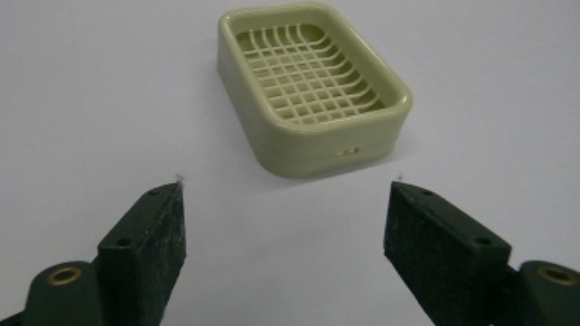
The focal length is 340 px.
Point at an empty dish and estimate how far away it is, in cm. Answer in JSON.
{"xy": [310, 86], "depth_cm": 20.4}
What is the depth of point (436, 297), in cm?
8.0
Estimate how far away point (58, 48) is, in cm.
24.3
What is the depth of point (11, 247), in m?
0.153
